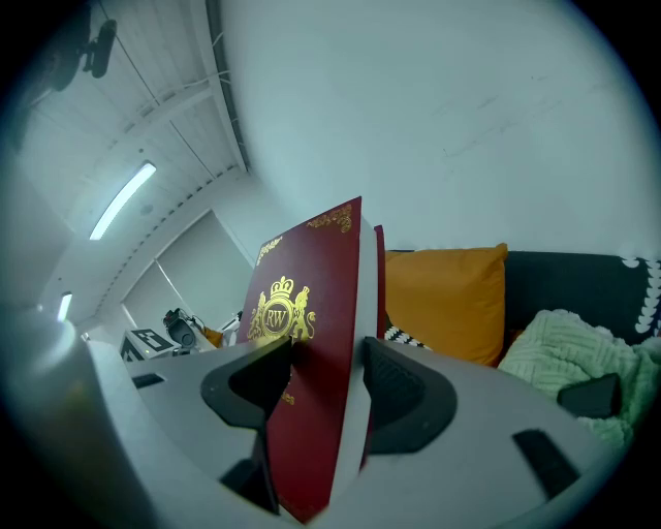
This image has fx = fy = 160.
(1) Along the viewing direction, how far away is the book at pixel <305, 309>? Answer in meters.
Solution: That's 0.102 meters.
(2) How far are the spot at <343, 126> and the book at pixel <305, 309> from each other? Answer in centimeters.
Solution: roughly 65.9 centimeters
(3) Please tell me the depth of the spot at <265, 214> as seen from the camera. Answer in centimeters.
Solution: Approximately 278.8 centimeters.
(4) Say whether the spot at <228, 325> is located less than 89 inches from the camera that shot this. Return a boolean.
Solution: False
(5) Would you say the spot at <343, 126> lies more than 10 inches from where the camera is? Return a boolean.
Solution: True
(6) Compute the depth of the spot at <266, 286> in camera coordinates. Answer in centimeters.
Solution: Roughly 12.5 centimeters.
